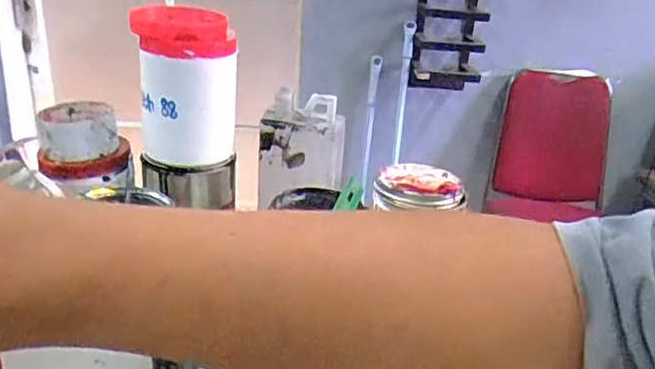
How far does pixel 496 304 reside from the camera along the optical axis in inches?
9.24

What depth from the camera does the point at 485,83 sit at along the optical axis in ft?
6.68

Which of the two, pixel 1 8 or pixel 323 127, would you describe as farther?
pixel 1 8

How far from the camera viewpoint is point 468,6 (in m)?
1.76

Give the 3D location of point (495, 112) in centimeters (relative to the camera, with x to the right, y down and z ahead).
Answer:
(61.4, -26.5, 222.4)

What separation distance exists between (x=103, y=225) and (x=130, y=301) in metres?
0.03

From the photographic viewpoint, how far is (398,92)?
2034mm

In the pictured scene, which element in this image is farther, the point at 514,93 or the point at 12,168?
the point at 514,93

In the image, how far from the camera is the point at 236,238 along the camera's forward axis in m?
0.20

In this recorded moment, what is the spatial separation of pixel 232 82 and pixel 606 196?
6.259ft

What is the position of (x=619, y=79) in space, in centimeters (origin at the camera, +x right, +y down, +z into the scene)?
(96.4, -34.6, 199.6)

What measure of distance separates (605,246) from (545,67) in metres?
1.84

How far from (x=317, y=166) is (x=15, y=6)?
1641 millimetres

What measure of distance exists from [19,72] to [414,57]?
4.229 feet

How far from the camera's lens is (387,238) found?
23.4 centimetres

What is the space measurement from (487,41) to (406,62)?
0.827 feet

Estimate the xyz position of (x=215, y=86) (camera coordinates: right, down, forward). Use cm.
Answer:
(-12.1, -10.5, 65.6)

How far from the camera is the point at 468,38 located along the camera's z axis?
184.9 centimetres

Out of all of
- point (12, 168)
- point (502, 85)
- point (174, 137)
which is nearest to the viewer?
point (12, 168)

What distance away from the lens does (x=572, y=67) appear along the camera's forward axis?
1.95 meters

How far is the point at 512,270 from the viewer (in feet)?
0.77

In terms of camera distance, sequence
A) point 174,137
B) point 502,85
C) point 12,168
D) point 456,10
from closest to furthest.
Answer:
point 12,168
point 174,137
point 456,10
point 502,85

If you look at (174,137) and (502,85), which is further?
(502,85)
